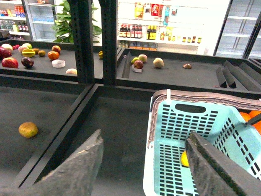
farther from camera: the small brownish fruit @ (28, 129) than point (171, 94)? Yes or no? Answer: Yes.
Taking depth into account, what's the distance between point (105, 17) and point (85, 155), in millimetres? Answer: ~821 millimetres.
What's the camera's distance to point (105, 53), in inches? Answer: ~34.2 inches.
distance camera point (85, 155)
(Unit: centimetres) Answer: ~7.8 centimetres.
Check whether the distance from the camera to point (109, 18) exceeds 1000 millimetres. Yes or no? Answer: No.
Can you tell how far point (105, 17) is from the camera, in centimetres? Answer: ~78.7 centimetres.
